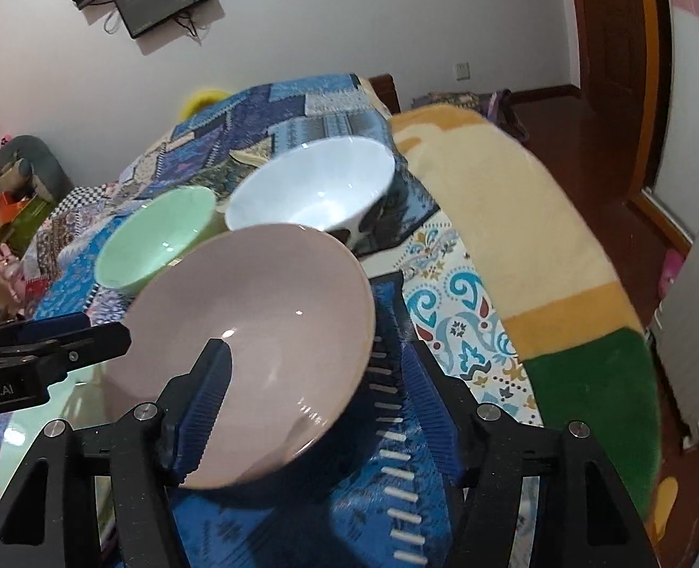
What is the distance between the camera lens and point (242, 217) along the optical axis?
0.867 feet

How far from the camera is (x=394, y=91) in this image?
2.739ft

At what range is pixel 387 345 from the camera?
171 mm

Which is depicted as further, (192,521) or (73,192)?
(73,192)

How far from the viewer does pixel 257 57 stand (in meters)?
1.154

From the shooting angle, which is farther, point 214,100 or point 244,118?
point 214,100

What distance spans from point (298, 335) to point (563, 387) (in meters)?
0.145

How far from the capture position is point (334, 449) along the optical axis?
0.141 meters

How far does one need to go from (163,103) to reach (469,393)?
1.650 m

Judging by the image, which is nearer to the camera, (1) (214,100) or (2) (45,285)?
(2) (45,285)

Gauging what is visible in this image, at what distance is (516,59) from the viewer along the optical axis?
1.339 meters

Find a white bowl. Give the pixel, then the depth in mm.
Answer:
(313, 190), 304 mm

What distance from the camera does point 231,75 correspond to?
1.186 meters

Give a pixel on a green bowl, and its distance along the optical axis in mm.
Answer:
[153,243], 318 mm

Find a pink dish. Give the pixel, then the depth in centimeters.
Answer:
(244,340), 20.1 centimeters

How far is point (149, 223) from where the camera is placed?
1.032 feet

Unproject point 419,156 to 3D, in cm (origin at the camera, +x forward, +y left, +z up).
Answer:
(25.2, -5.9, 10.3)

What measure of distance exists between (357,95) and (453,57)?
1156 millimetres

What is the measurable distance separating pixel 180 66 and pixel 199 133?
0.823 metres

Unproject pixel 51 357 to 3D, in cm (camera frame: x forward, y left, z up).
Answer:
(10.0, 13.0, -3.6)
